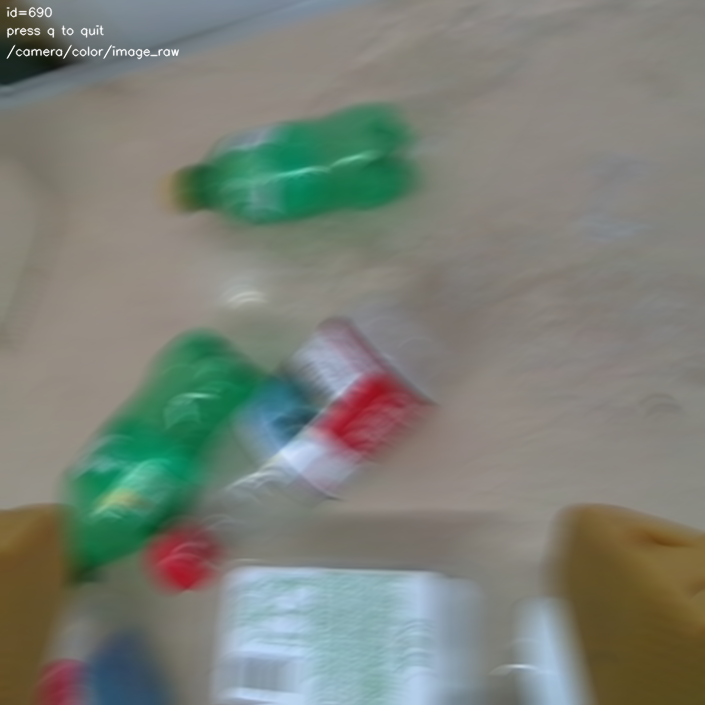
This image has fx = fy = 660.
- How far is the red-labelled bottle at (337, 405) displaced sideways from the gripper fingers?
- right: 1.0 cm
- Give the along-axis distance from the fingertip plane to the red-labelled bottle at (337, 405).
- approx. 17.1 cm
